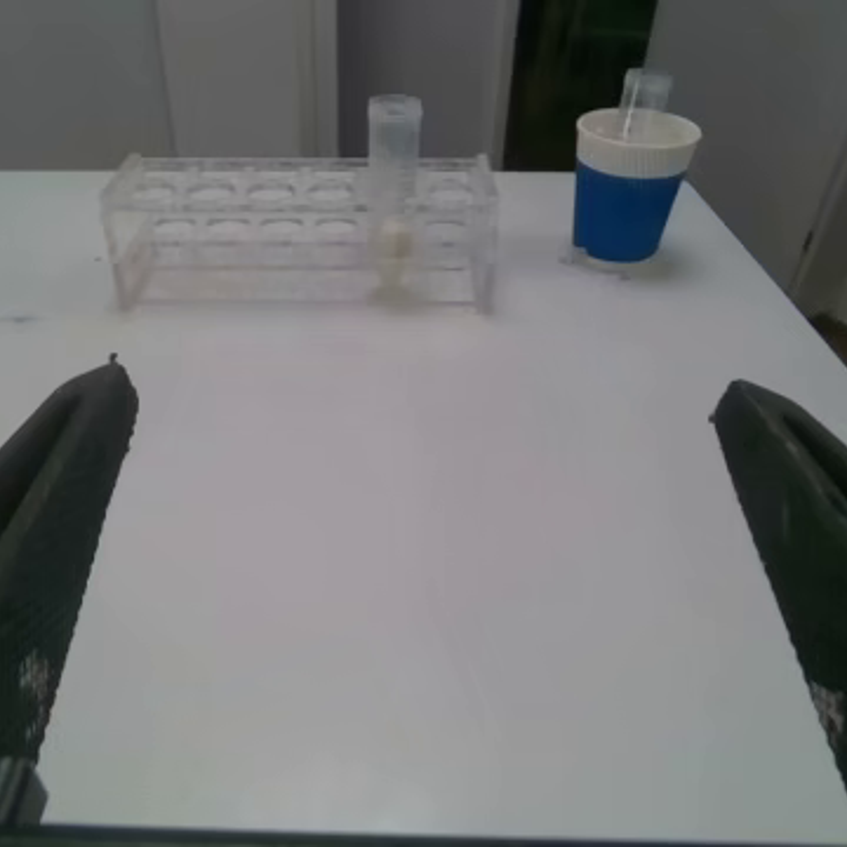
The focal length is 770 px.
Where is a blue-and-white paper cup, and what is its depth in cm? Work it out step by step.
Pixel: (631, 172)
Edge pixels: (577, 185), (676, 189)
Size in pixels = sqrt((676 - 577)**2 + (189 - 185)**2) = 99 px
True size ~ 6.2 cm
Depth = focal length * true size / size in pixels = 770 * 6.2 / 99 = 48.2 cm
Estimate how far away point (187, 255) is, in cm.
48.1
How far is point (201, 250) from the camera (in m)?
0.480
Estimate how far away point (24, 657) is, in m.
0.087
